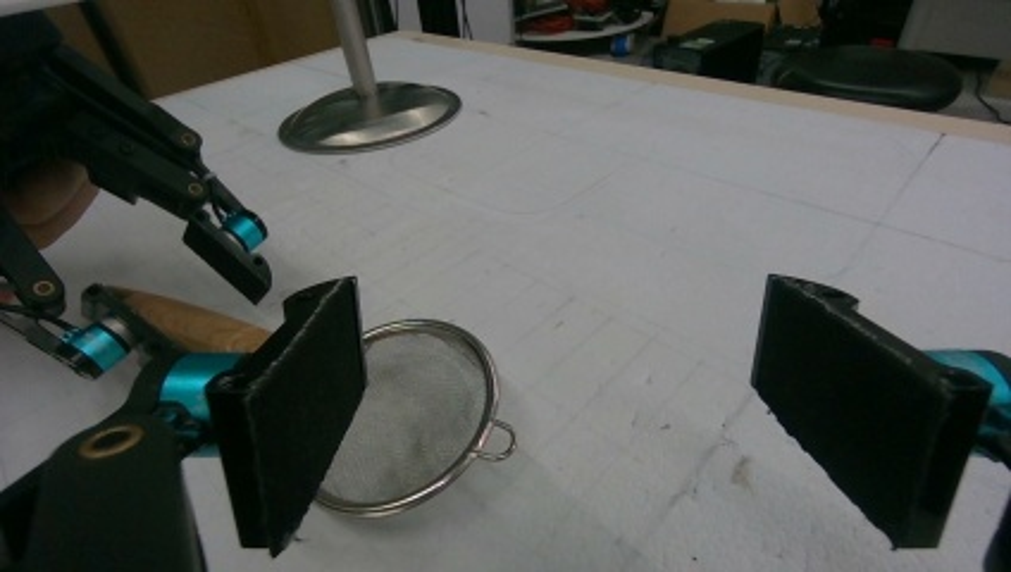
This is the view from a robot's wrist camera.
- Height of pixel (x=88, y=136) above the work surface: 85 mm.
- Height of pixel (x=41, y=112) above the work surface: 95 mm.
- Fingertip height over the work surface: 69 mm.
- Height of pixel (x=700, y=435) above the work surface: 0 mm.
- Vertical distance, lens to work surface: 143 mm.
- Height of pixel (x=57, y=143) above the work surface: 84 mm.
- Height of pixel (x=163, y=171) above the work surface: 68 mm.
